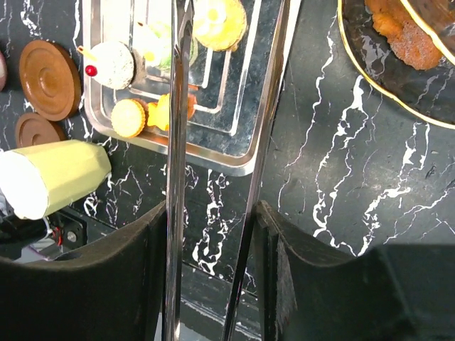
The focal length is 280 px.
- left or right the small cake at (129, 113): left
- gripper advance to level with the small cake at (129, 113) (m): 0.20
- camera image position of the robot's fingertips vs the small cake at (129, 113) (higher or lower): lower
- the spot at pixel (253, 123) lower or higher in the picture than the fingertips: higher
